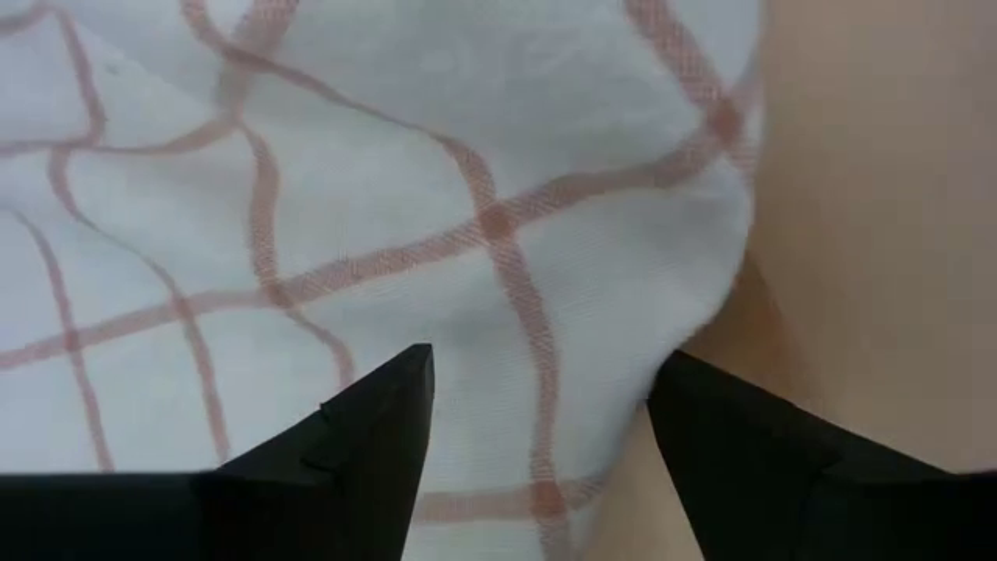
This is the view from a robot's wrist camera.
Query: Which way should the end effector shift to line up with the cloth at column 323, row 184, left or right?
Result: It's left for the cloth at column 323, row 184.
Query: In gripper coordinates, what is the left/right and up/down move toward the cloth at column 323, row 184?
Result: It's 0.058 meters to the left and 0.032 meters up.
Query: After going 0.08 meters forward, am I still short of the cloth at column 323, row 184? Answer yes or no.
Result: No
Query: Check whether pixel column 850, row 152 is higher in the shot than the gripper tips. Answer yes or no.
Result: Yes.
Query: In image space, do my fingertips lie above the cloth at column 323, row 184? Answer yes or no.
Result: No.
